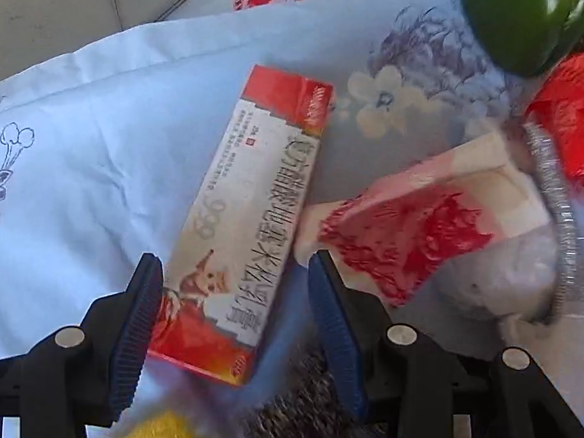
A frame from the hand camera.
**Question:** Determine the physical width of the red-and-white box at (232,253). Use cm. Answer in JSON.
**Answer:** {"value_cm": 3.8}

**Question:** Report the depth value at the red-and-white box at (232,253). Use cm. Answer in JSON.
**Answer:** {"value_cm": 13.6}

